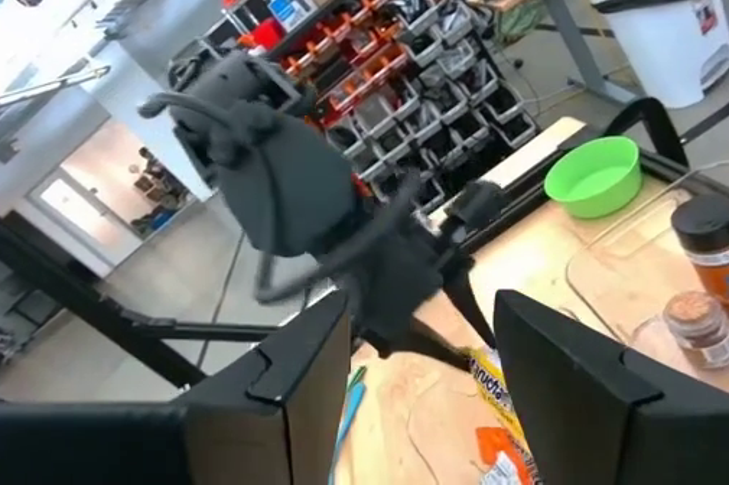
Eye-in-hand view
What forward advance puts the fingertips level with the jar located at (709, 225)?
235 mm
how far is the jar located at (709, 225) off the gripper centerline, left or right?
right: 242 mm
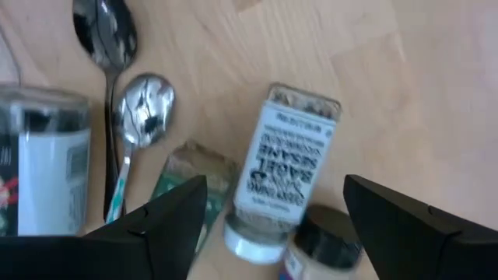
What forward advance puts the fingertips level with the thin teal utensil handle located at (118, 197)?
59 mm
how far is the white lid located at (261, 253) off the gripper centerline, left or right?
left: 3 mm
